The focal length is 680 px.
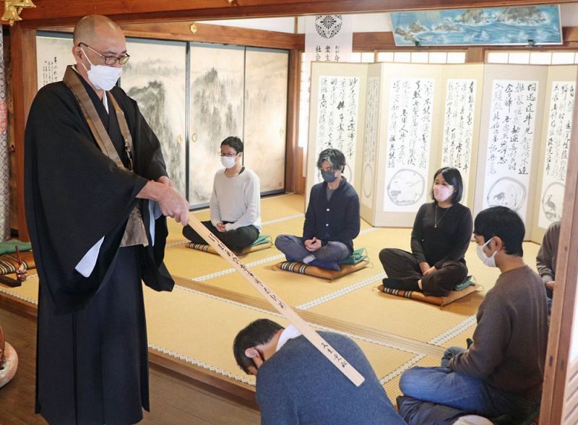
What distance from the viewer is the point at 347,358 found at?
6.29 feet

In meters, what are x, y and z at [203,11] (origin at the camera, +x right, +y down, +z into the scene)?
(-0.49, -1.16, 3.94)

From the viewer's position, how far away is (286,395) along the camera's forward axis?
183 cm

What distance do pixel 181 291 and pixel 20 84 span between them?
2.27 m

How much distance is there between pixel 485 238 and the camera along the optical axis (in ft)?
9.14

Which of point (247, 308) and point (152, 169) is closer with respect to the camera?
point (152, 169)

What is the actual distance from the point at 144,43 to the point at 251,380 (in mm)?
4710

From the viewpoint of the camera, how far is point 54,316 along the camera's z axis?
2629mm

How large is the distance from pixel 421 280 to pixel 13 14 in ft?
11.3

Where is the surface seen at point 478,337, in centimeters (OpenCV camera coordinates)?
(73, 48, 263)

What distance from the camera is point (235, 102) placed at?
27.0ft

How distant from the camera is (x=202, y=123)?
26.0 feet

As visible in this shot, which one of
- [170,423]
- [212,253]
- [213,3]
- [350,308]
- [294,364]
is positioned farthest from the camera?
[212,253]

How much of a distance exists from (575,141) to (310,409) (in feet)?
4.03

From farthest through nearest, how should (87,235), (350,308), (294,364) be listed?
(350,308), (87,235), (294,364)

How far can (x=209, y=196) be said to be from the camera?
8.19 meters

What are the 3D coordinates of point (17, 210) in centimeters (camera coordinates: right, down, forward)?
(-237, -2, 595)

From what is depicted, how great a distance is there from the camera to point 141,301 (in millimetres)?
2768

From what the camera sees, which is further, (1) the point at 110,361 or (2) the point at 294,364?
(1) the point at 110,361

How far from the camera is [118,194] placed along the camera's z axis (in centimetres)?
234

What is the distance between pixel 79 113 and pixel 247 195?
11.9 feet

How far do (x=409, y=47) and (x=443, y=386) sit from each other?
5.55 metres

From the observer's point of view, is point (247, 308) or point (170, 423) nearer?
point (170, 423)
